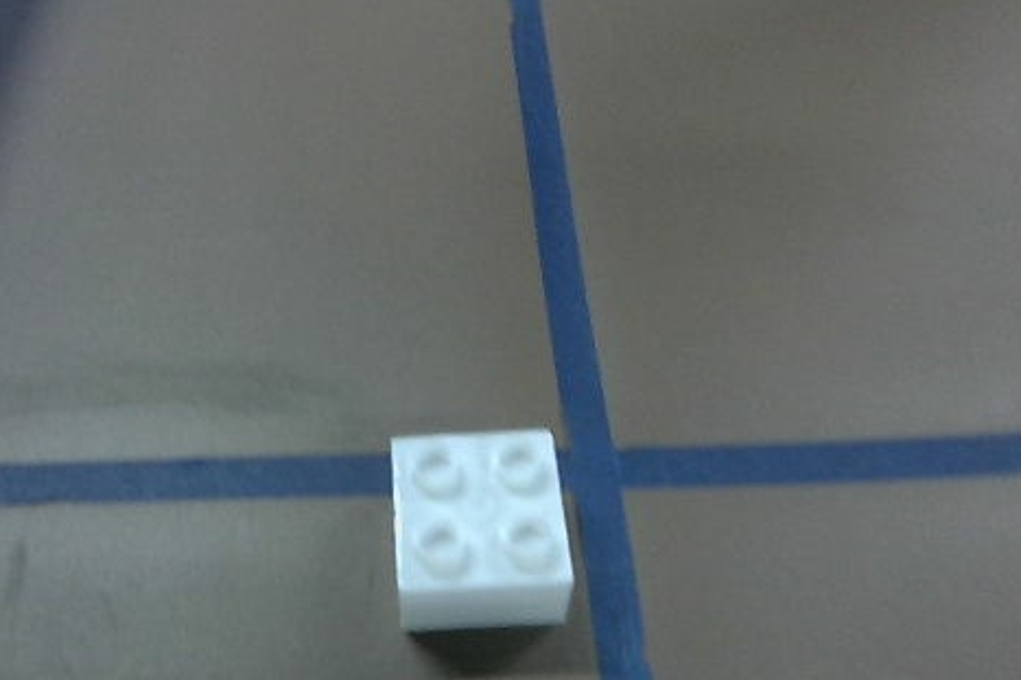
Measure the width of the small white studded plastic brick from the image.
1.2 inches
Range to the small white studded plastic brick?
7.4 inches
